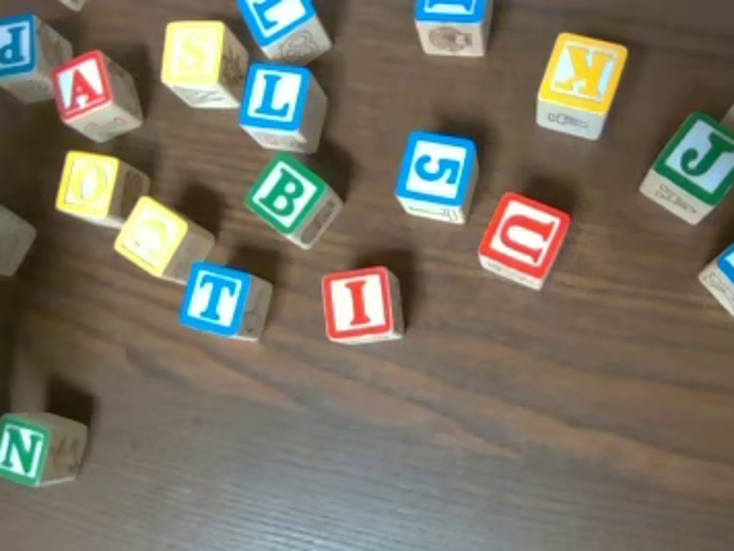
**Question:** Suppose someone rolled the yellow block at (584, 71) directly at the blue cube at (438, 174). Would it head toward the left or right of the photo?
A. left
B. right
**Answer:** A

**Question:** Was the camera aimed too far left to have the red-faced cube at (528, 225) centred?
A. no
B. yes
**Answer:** B

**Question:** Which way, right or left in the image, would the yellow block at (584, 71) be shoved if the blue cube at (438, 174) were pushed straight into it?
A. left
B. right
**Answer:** B

